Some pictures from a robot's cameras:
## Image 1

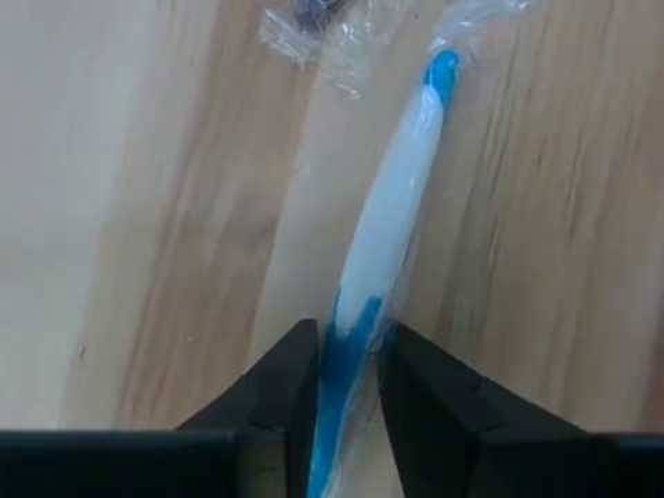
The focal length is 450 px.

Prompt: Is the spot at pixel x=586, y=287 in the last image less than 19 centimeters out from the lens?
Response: yes

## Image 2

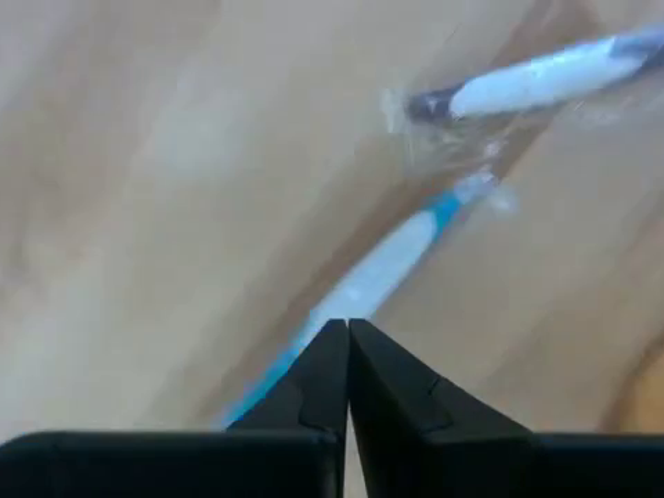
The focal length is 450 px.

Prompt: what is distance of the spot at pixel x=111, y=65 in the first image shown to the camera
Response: Close to 11.1 centimeters.

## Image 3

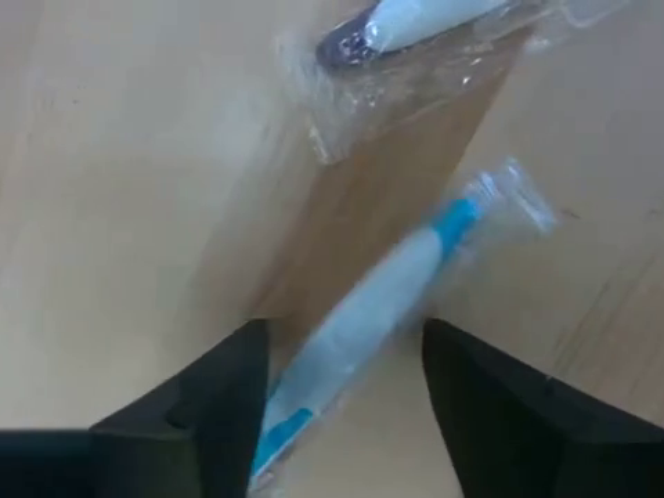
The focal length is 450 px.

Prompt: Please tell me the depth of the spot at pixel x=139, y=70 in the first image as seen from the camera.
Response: 11.1 centimeters, roughly.

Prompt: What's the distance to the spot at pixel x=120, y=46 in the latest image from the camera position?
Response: Approximately 10.0 centimeters.

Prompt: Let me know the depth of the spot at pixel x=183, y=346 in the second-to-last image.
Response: About 14.2 centimeters from the camera.

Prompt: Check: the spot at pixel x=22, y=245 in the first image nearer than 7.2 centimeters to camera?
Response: no

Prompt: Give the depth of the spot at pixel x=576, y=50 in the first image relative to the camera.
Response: The spot at pixel x=576, y=50 in the first image sits about 11.1 centimeters away.

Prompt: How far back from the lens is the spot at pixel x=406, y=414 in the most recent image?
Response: It's about 11.3 centimeters away.

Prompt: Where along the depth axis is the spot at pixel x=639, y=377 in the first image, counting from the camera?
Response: The depth is 11.2 centimeters.

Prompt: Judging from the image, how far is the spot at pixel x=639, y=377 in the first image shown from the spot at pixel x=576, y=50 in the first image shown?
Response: Around 8.1 centimeters.

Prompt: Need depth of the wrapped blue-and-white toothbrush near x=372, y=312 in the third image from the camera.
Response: The camera is 10.3 centimeters from the wrapped blue-and-white toothbrush near x=372, y=312 in the third image.

